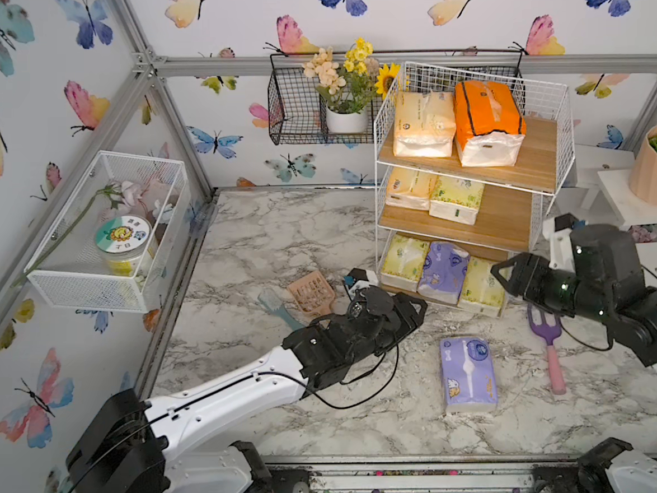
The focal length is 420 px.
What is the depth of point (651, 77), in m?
0.992
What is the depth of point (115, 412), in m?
0.427
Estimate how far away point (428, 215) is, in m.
0.836
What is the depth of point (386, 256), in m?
1.002
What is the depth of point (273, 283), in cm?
103.6
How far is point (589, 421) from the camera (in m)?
0.835
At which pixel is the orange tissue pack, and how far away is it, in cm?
(489, 127), 65.6 cm
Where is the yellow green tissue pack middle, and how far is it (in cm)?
(451, 199), 80.0 cm
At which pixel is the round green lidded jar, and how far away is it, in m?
(121, 241), 0.658 m
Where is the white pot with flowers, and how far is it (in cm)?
(352, 79), 86.7 cm
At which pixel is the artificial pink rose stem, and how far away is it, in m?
(125, 194), 0.765 m
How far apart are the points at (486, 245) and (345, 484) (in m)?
0.511
